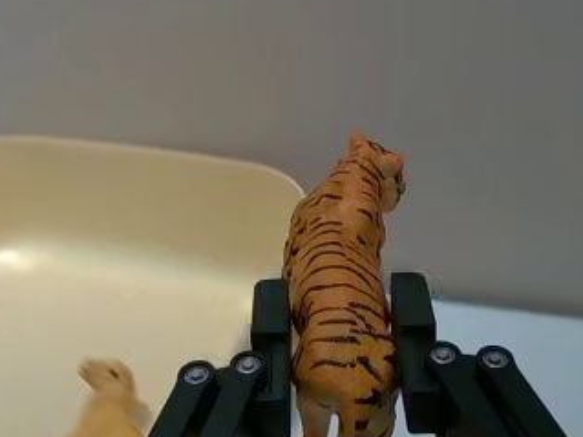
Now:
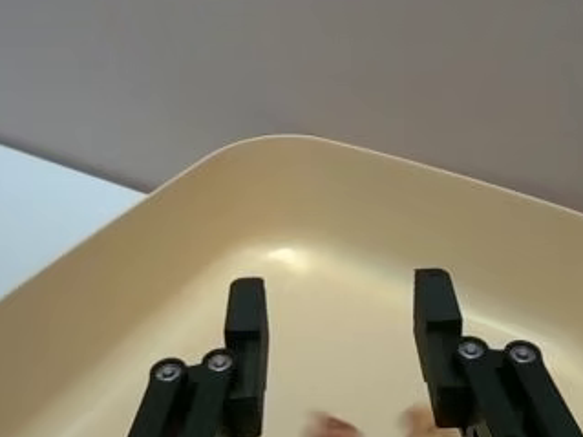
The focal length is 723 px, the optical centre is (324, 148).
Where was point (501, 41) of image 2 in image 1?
[159, 21]
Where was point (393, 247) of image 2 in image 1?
[114, 234]
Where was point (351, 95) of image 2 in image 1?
[46, 92]
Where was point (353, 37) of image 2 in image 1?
[35, 35]
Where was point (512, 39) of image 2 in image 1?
[167, 18]
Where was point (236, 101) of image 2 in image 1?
out of view
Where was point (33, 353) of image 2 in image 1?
out of view
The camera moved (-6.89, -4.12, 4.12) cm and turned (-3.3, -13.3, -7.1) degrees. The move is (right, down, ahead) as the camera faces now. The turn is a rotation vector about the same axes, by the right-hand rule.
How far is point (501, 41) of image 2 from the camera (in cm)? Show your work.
In image 1: (159, 21)
Lens distortion: small
Corrected for the turn = (159, 21) rotated by (3.3, 13.3, 7.1) degrees = (348, -28)
Parallax in x = 348 − 501 = -153 px
Pixels from centre = 348 − 324 = 24 px
Depth = (focal length × move right − pixels from centre × move ahead) ÷ parallax = (723 × (-6.89) − 24 × 4.12) ÷ (-153) = (-4981.47 − 98.88) ÷ (-153) = -5080.35 ÷ (-153) = 33.2 cm
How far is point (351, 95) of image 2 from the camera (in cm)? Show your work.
In image 1: (46, 92)
Lens distortion: small
Corrected for the turn = (46, 92) rotated by (3.3, 13.3, 7.1) degrees = (235, 32)
Parallax in x = 235 − 351 = -116 px
Pixels from centre = 235 − 324 = -89 px
Depth = (focal length × move right − pixels from centre × move ahead) ÷ parallax = (723 × (-6.89) − (-89) × 4.12) ÷ (-116) = (-4981.47 − (-366.68)) ÷ (-116) = -4614.79 ÷ (-116) = 39.8 cm
